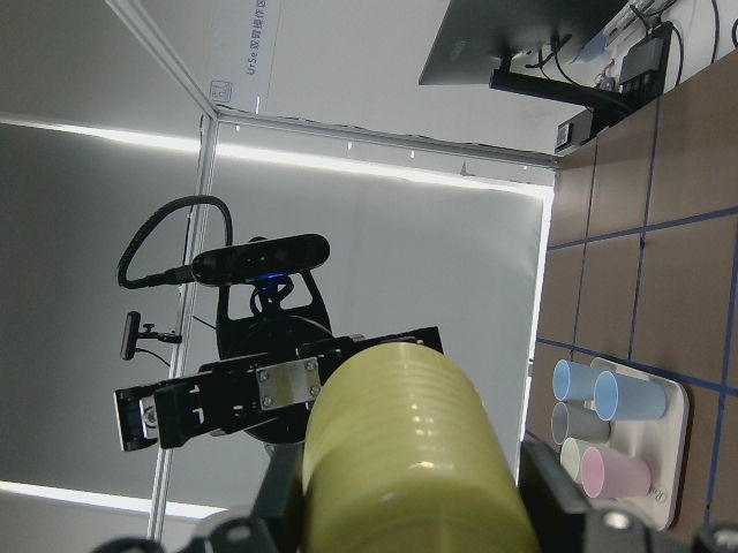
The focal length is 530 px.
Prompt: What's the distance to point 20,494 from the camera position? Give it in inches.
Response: 87.0

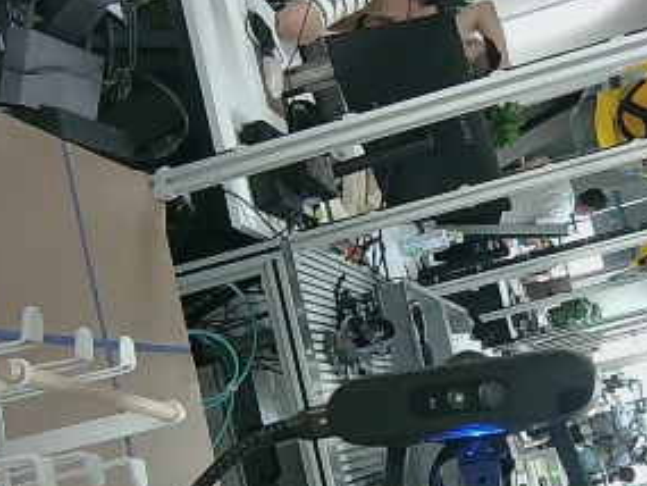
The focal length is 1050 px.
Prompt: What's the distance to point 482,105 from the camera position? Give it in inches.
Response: 51.6

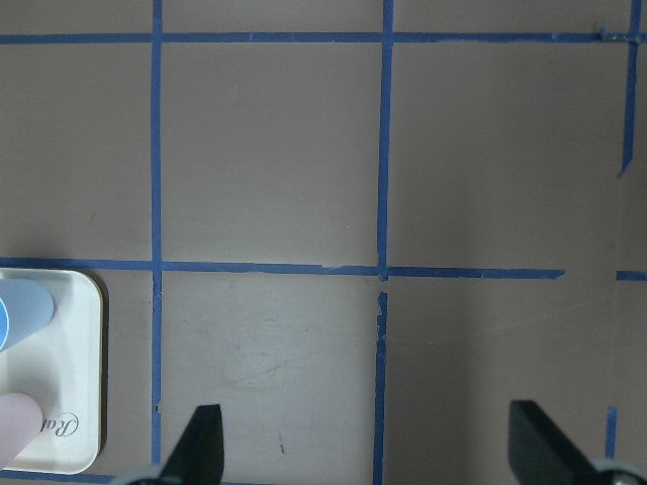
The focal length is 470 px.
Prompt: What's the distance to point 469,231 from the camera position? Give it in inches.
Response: 19.0

